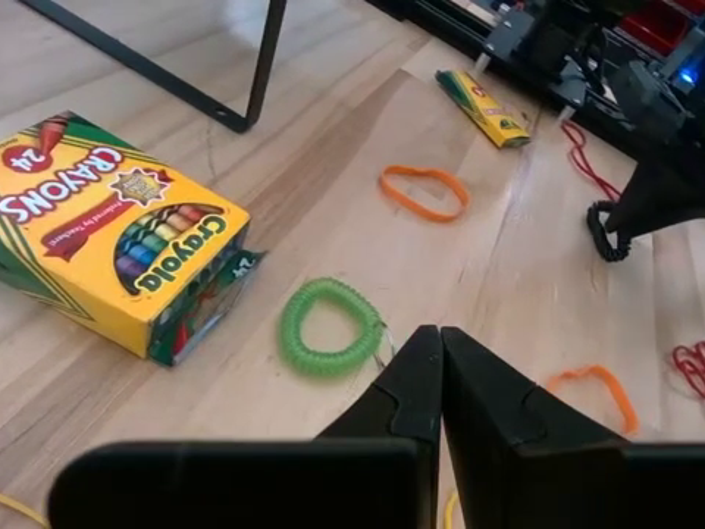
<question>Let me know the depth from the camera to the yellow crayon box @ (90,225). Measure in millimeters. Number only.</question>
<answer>194</answer>
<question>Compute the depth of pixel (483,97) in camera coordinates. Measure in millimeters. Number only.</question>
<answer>431</answer>
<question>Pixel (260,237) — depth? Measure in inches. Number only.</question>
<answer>10.0</answer>
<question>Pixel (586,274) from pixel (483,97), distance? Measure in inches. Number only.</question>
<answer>7.7</answer>
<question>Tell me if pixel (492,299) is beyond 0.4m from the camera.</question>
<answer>no</answer>
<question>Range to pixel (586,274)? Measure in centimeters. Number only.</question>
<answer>33.4</answer>
